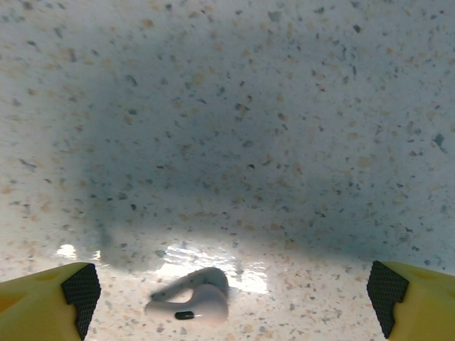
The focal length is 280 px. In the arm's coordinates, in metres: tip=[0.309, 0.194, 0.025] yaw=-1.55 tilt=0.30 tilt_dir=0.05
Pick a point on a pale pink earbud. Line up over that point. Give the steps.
Pale pink earbud: pixel (195, 302)
Where the gripper would land: (232, 256)
Offset right in the image ~ -0.014 m
Offset up in the image ~ -0.015 m
Image right, in the arm's axes = (cos(yaw), sin(yaw)) = (cos(-1.55), sin(-1.55)) = (0.021, -1.000)
Image up, in the arm's axes = (-sin(yaw), cos(yaw)) = (1.000, 0.021)
Move = offset right * image right + offset up * image up = -0.014 * (0.021, -1.000) + (-0.015) * (1.000, 0.021) = (-0.015, 0.014) m
Goal = tip + move = (0.309, 0.194) + (-0.015, 0.014) = (0.294, 0.208) m
Distance to move = sqrt((-0.015)**2 + 0.014**2) = 0.021 m
Lined up already (within 0.02 m)? 0.021 >= 0.02, so no
